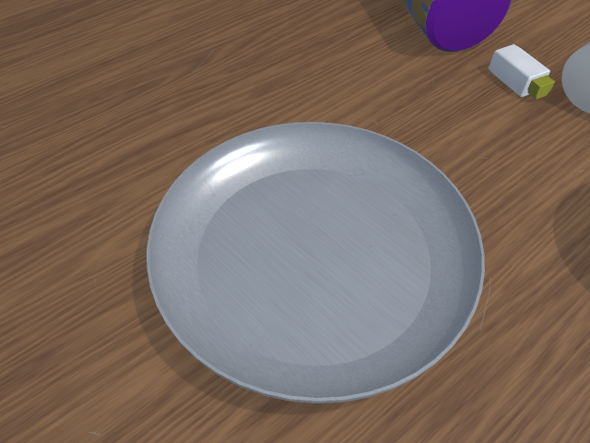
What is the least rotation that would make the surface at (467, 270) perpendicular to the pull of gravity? roughly 44°
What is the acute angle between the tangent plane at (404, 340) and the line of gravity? roughly 70°
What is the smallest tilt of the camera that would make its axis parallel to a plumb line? roughly 38°
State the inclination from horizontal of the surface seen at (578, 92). roughly 90°
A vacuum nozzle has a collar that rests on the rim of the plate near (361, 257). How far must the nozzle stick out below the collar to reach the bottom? roughly 2cm
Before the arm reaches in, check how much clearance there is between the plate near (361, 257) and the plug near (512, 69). roughly 12cm
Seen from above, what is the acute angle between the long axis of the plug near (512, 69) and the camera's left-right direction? roughly 64°
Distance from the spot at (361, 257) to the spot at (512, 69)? roughly 19cm
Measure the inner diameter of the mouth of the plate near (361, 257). roughly 17cm
